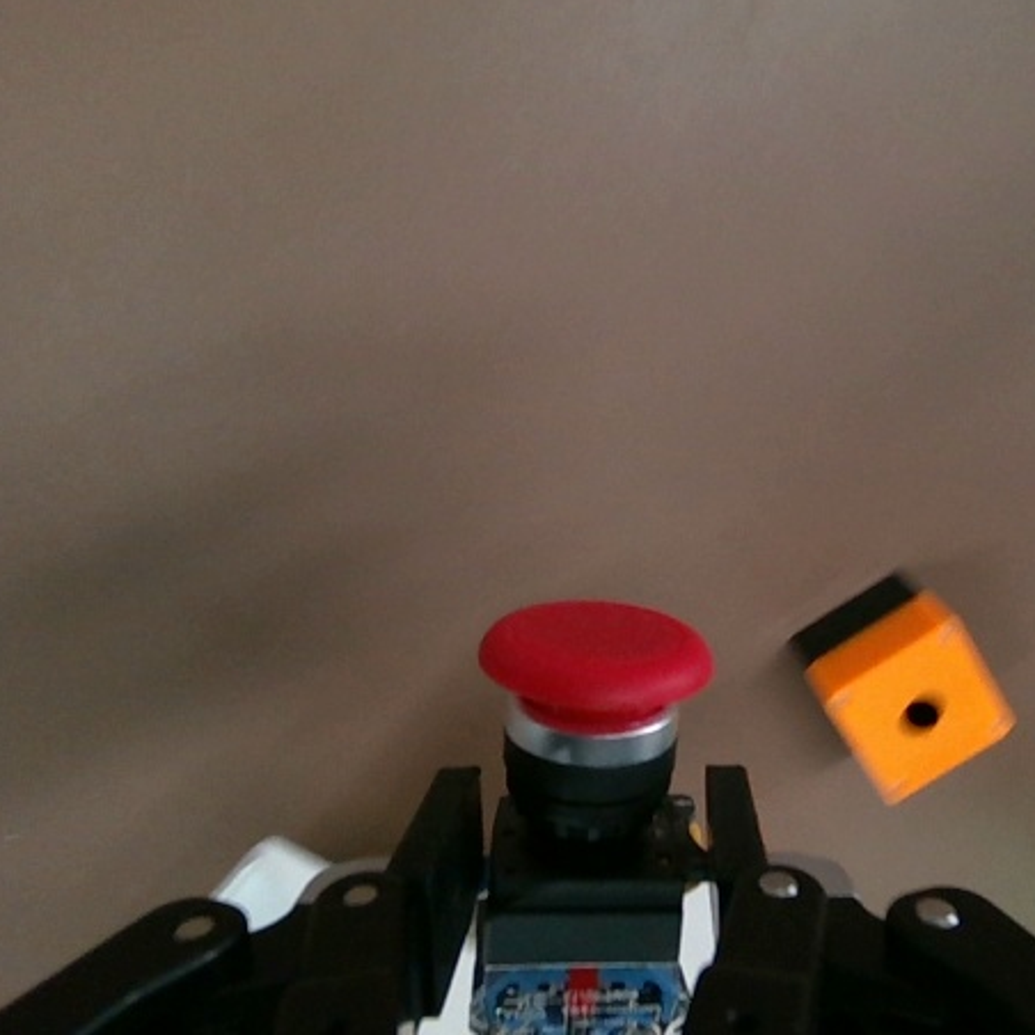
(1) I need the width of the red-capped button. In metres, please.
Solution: approx. 0.036 m
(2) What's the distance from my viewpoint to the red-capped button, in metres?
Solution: approx. 0.134 m
